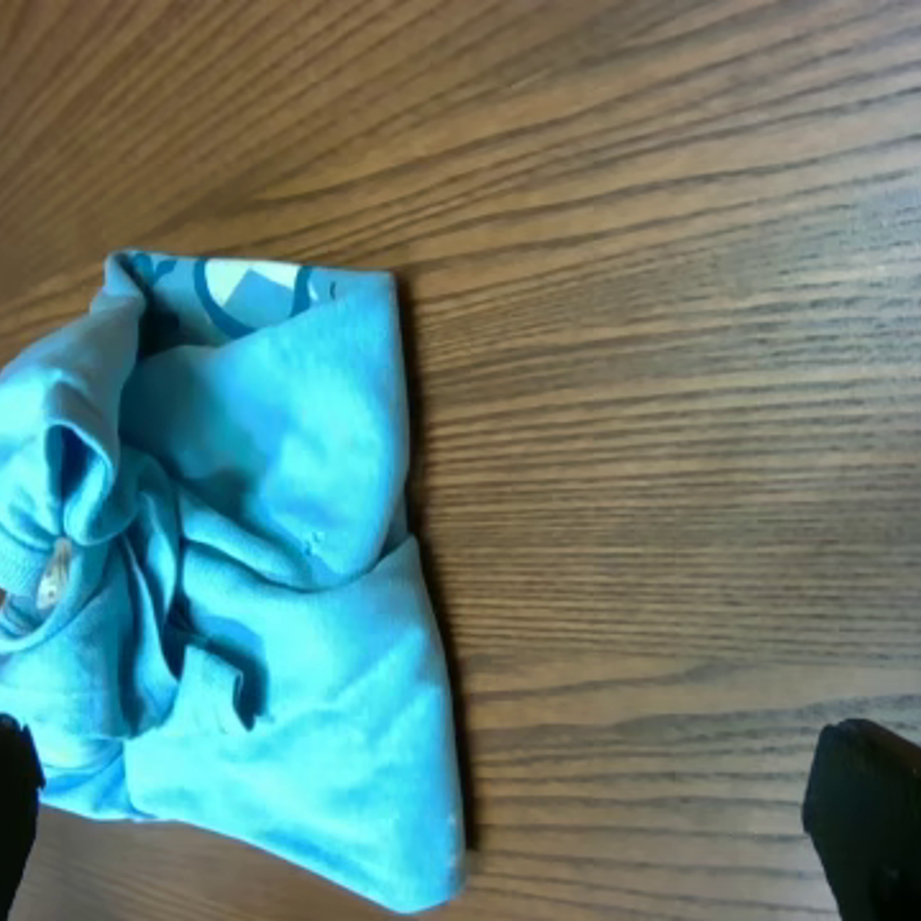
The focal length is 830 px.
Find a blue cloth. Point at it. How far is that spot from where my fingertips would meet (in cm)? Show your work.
Where the fingertips would meet: pixel (421, 762), depth ≈ 9.5 cm
Blue cloth: pixel (165, 495), depth ≈ 27.7 cm
Forward = object depth − fingertip depth = 27.7 − 9.5 = 18.2 cm
Right of the fingertips ≈ -8.6 cm
Down from the fingertips ≈ -2.2 cm
Total distance = √(forward² + right² + down²) = √(18.2² + (-8.6)² + (-2.2)²) = 20.2 cm
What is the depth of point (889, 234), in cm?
18.4
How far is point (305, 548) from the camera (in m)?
0.266
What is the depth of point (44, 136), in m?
0.358
